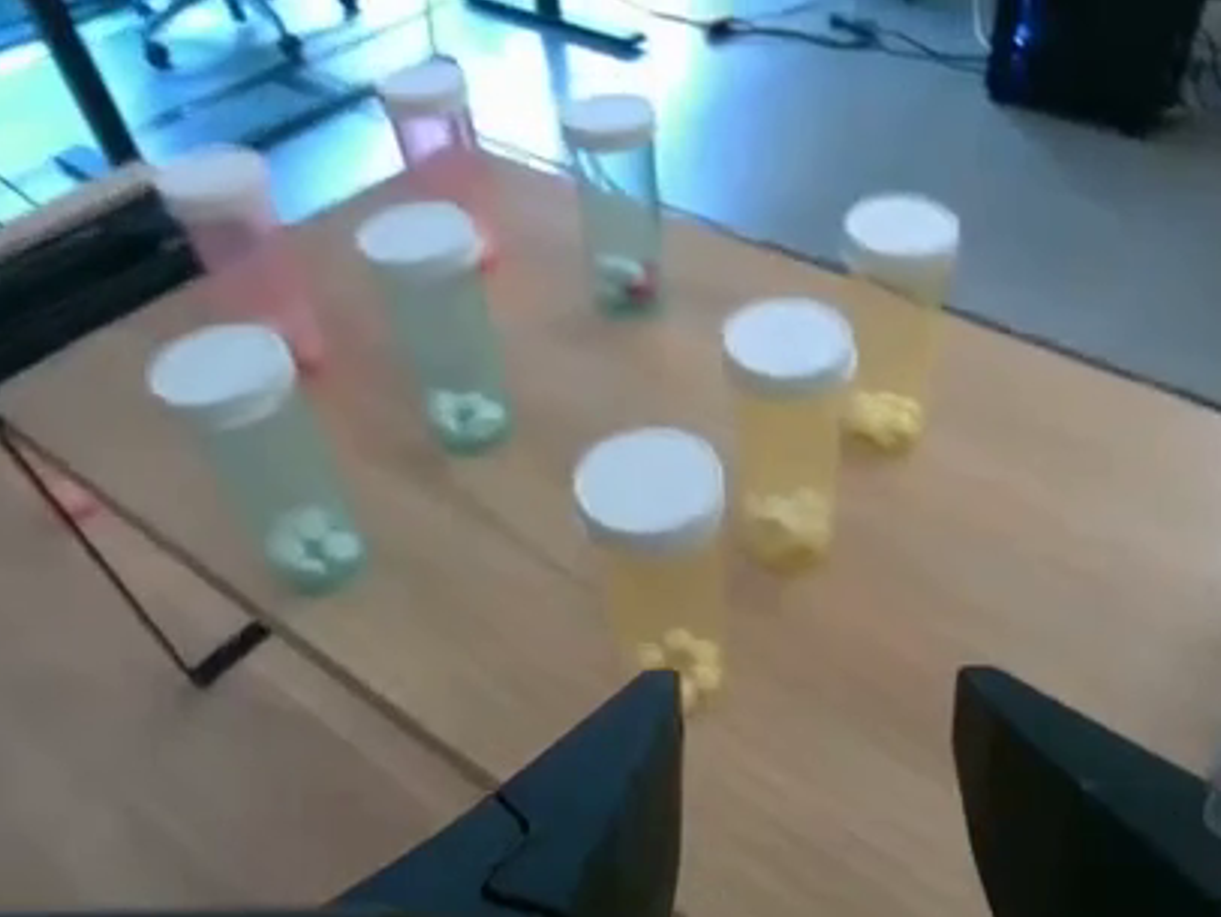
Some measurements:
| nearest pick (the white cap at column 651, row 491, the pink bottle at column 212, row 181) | the white cap |
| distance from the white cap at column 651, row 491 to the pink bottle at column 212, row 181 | 6.6 inches |
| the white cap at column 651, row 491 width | 1.0 inches |
